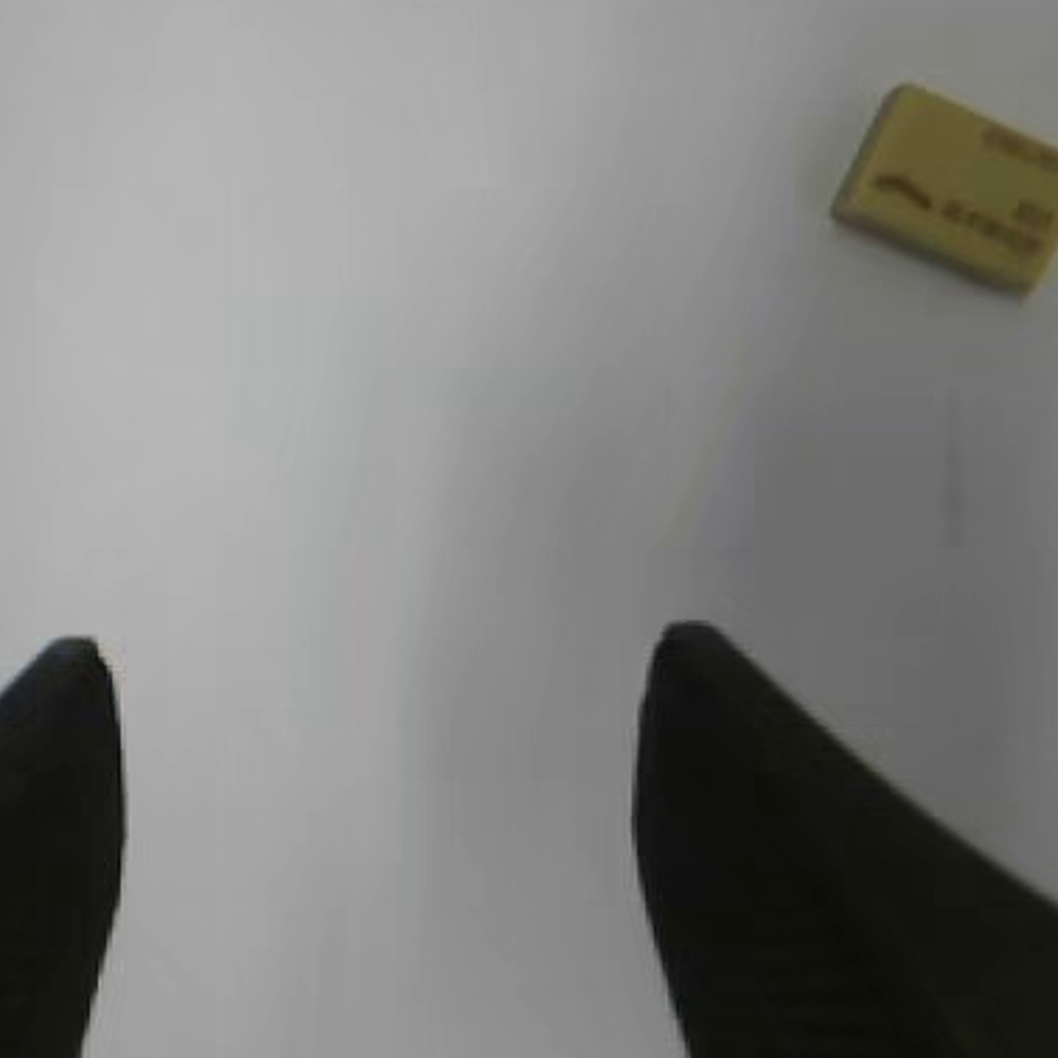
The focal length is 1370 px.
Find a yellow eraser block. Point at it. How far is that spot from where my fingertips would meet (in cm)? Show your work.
Where the fingertips would meet: at (388, 739), depth ≈ 12.1 cm
Yellow eraser block: at (952, 186), depth ≈ 20.6 cm
Forward = object depth − fingertip depth = 20.6 − 12.1 = 8.5 cm
Right of the fingertips ≈ 8.3 cm
Down from the fingertips ≈ -6.5 cm
Distance = √(forward² + right² + down²) = √(8.5² + 8.3² + (-6.5)²) = 13.5 cm
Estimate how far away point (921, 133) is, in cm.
20.6
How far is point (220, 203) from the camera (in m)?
0.222
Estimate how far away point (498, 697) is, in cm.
23.0
